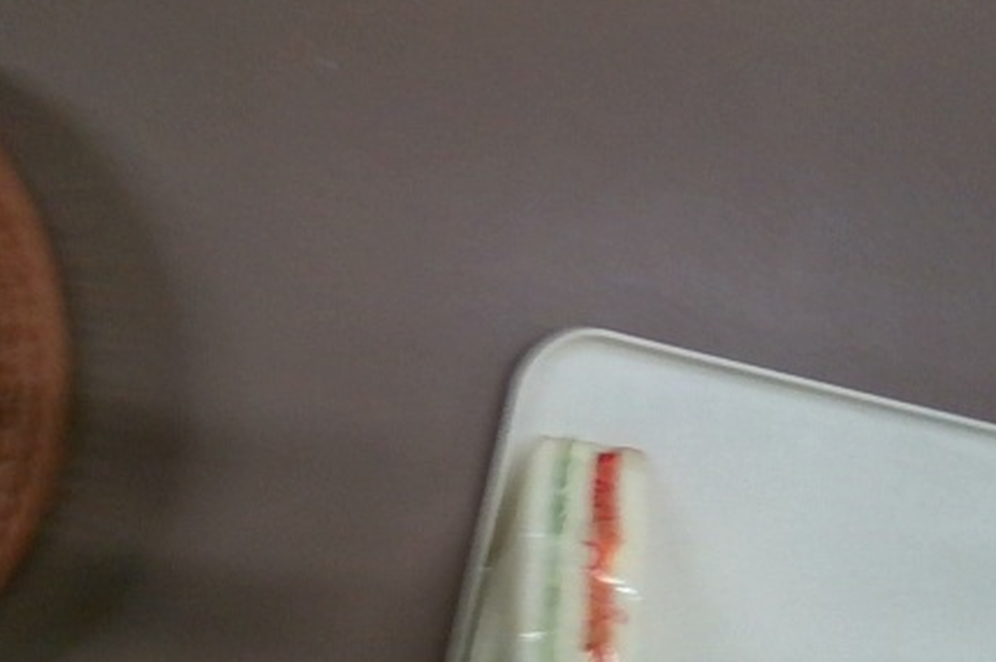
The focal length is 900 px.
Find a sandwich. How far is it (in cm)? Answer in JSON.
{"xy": [564, 612], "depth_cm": 35.9}
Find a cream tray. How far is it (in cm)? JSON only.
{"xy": [916, 635], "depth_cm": 41.6}
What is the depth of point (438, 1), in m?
0.381
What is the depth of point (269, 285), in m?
0.382
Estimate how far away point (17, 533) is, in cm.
35.5
